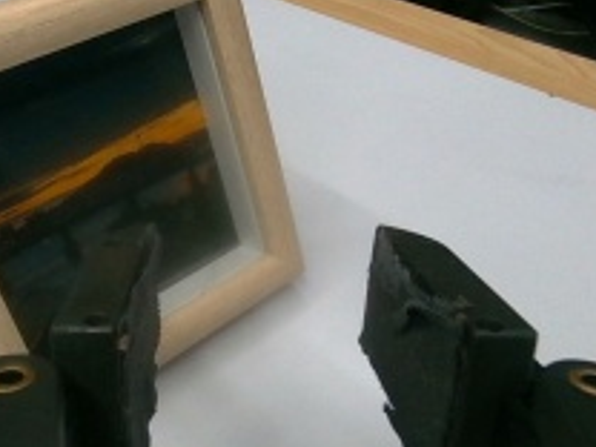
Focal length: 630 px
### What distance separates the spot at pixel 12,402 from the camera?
0.06 m

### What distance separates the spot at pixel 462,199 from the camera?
0.29 m

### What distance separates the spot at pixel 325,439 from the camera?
0.20 m

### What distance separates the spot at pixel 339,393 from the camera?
0.21 m

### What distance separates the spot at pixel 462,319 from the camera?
0.08 m

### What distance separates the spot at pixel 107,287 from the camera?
0.08 m

